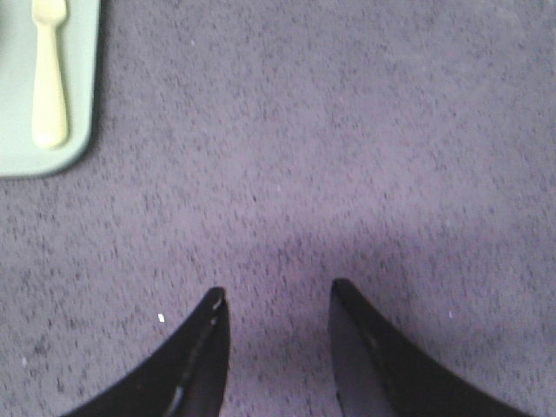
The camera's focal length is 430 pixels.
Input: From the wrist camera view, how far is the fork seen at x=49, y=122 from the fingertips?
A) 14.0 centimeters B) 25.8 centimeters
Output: B
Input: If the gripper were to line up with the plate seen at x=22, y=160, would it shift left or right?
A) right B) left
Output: B
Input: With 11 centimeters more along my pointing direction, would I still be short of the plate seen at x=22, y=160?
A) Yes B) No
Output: A
